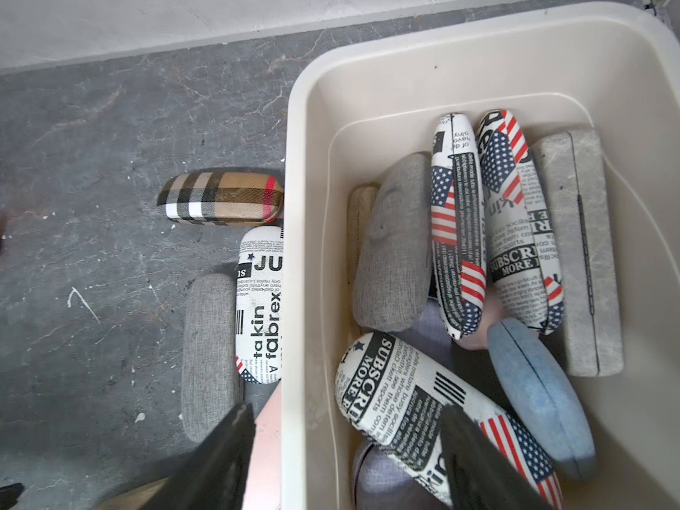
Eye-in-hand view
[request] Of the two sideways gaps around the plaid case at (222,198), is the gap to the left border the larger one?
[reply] no
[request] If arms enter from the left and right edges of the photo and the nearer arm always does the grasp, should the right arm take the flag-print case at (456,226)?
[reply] yes
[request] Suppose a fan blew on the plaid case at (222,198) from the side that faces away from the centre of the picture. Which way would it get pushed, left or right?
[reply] right
